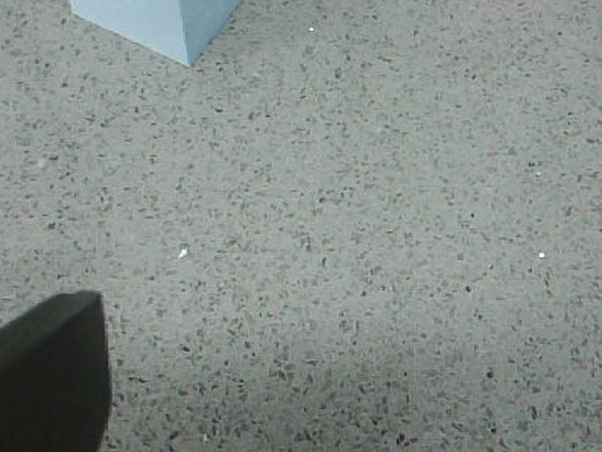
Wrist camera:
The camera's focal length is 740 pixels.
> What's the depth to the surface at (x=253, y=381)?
0.273 m
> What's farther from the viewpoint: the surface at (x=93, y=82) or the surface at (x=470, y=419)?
the surface at (x=93, y=82)
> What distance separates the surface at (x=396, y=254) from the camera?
0.295 m
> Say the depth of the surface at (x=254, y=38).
0.338 m
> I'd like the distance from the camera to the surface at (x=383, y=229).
0.300 m
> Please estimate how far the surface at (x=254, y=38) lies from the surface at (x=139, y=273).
0.120 m
